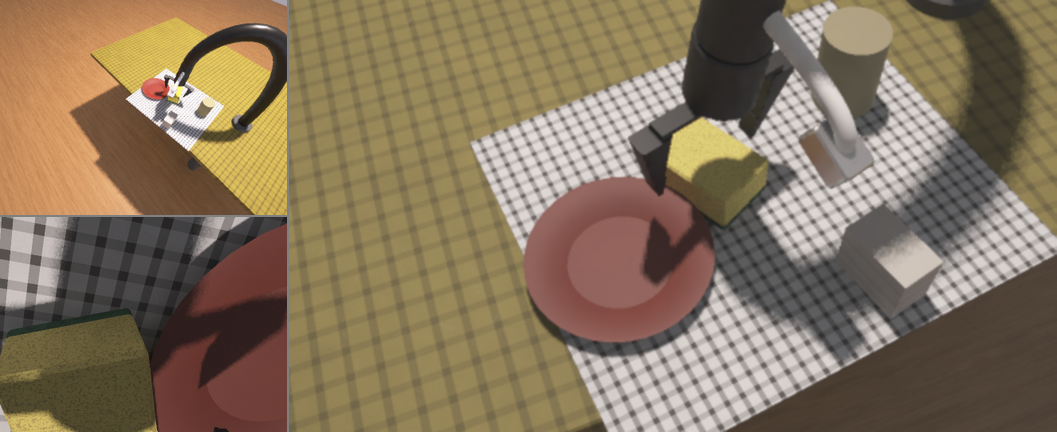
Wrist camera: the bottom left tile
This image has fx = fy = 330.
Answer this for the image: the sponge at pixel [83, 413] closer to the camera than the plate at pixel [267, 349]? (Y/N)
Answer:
Y
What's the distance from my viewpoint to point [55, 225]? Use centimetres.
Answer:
13.3 centimetres
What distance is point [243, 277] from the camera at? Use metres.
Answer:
0.148 metres
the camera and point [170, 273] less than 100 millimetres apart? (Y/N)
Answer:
N
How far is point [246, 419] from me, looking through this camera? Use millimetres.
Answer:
200 millimetres
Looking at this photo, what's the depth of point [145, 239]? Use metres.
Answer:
0.144 metres
